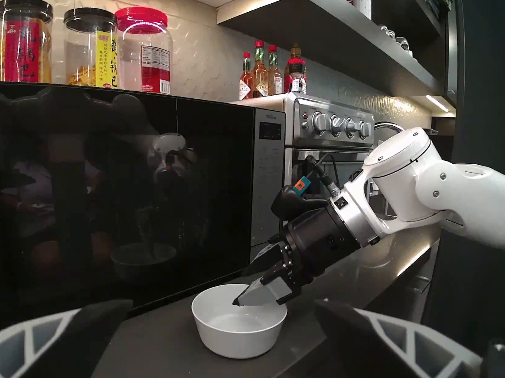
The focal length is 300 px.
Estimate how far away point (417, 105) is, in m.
2.24
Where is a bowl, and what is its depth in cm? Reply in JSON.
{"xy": [235, 334], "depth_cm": 32.1}
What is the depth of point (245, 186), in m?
0.51
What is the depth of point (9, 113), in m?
0.27
